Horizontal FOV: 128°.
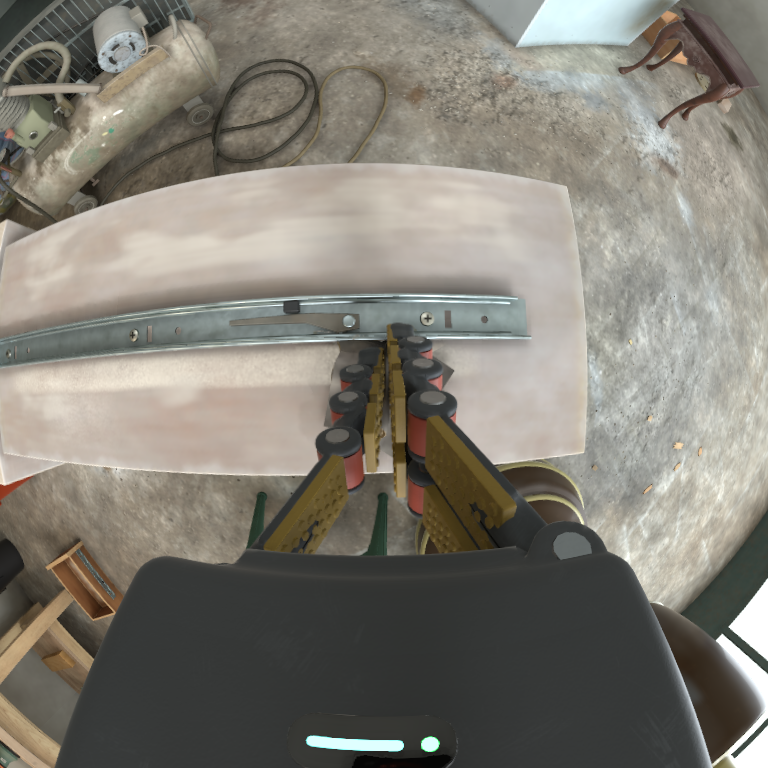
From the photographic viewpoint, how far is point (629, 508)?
3.538 feet

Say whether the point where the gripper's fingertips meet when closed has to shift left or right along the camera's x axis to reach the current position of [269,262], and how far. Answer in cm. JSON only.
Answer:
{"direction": "left", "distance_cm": 6.8}

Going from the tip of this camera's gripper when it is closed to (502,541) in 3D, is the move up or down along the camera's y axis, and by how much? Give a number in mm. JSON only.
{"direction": "down", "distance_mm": 35}

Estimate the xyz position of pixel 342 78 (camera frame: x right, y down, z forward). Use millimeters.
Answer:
(-132, -972, 787)

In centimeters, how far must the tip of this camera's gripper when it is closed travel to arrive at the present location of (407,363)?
4.5

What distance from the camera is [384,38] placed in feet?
2.52

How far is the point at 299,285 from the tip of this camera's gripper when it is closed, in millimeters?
75

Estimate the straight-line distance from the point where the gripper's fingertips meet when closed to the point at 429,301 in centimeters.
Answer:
5.4

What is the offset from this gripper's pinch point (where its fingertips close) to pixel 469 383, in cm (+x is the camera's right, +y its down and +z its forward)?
(4.9, 0.3, 2.9)

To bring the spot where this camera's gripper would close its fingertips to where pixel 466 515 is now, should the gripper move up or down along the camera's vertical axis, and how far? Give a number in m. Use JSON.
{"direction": "down", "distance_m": 0.035}

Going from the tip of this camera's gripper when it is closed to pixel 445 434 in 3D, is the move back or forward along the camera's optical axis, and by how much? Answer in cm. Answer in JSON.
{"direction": "back", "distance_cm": 8.3}

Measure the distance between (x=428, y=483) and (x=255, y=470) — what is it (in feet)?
0.41

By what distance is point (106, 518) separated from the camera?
915 millimetres

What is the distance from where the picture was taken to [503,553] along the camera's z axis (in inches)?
2.10

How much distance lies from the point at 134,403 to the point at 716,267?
6.340ft

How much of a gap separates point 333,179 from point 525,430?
19.7 cm

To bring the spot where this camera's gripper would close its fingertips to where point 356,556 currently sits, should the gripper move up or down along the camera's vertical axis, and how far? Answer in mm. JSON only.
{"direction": "down", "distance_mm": 34}

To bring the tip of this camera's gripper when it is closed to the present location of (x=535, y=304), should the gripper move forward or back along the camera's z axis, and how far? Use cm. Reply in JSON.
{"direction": "forward", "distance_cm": 3.0}

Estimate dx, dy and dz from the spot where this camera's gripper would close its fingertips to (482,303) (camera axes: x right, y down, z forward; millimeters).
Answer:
(57, -44, 25)

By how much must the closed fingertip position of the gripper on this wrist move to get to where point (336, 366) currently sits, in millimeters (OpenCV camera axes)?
(-26, -6, 13)
